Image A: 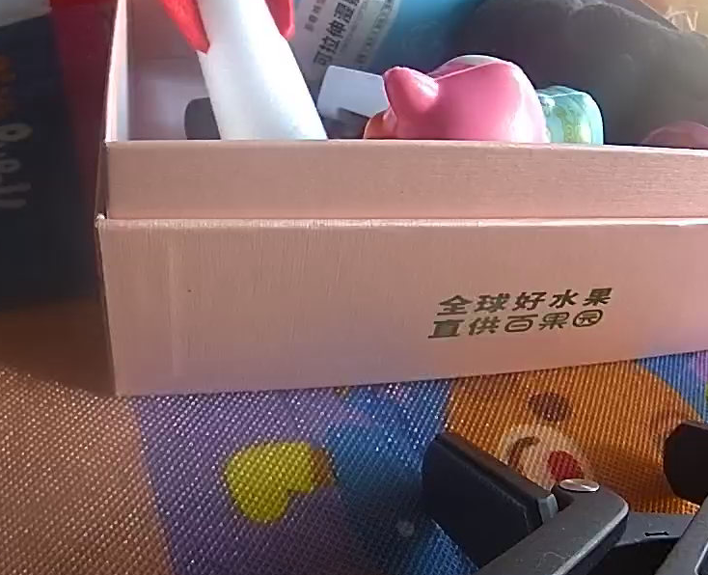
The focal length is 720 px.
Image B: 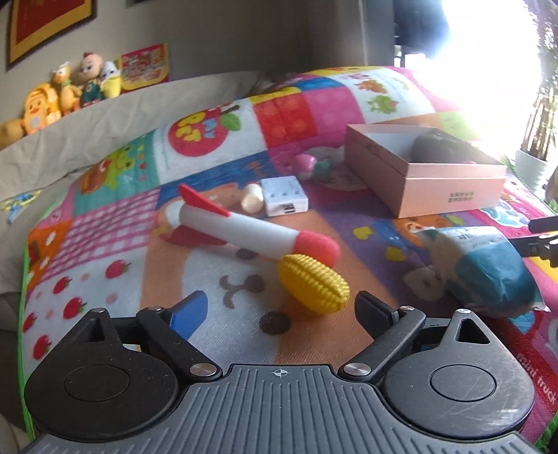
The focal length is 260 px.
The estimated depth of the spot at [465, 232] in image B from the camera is 183 millimetres.
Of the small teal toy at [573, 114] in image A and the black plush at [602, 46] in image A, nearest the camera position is the small teal toy.
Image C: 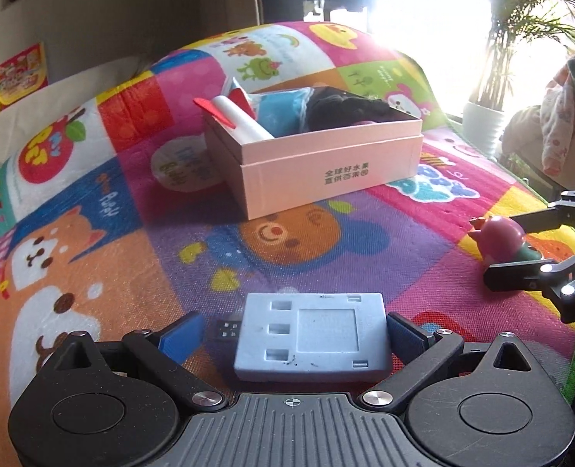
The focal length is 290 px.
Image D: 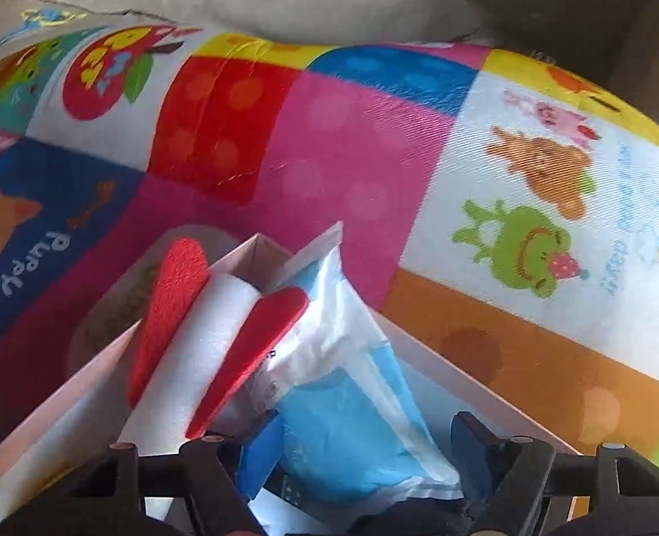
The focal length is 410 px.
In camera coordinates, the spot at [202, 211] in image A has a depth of 135 millimetres.
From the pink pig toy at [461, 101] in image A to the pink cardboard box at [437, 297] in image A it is 44 millimetres.
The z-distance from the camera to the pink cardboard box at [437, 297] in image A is 162 millimetres.
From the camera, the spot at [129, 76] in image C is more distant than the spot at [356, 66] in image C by 289 millimetres.
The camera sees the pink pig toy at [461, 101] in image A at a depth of 143 millimetres.
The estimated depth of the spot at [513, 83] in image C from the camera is 1086 millimetres.
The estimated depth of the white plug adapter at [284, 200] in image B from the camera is 298 millimetres.
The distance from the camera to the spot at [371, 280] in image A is 154 millimetres.
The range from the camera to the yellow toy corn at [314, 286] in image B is 169 millimetres.
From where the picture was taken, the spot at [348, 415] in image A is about 172 millimetres away.
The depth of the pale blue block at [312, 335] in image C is 129 millimetres.
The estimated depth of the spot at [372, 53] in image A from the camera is 266 millimetres.
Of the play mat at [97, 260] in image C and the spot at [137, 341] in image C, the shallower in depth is the spot at [137, 341] in image C.
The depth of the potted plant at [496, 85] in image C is 1205 millimetres.
